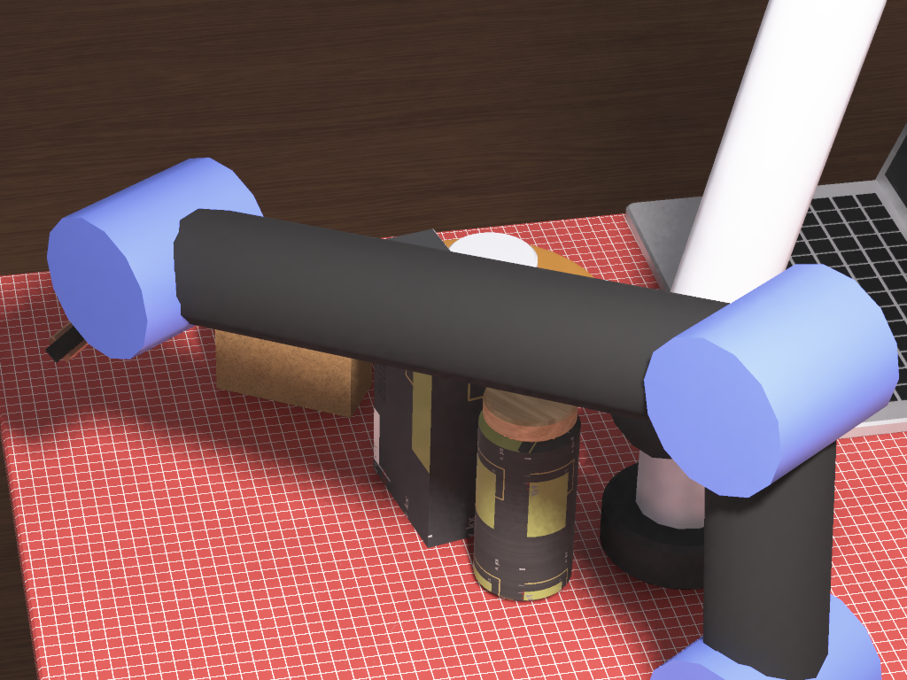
Operator: Which lies at the greater depth: the spot at (138, 164) or the spot at (551, 532)? Return JSON.
Robot: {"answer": "spot at (138, 164)"}
Operator: What is the distance between the camera and the jar at (525, 495)? [metres] Return JSON.
Robot: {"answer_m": 1.69}
Operator: Depth to the spot at (200, 654), please. [metres] Return JSON.
Robot: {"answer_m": 1.69}
Operator: What's the range from the camera to the spot at (698, 536)? [metres] Return JSON.
Robot: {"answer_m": 1.74}
Operator: 2.7 m: is the spot at (633, 470) farther than that from the camera? Return JSON.
Robot: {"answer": false}
Operator: Can you tell how far the spot at (779, 150) is from the camera? [metres] Return JSON.
Robot: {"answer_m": 1.55}
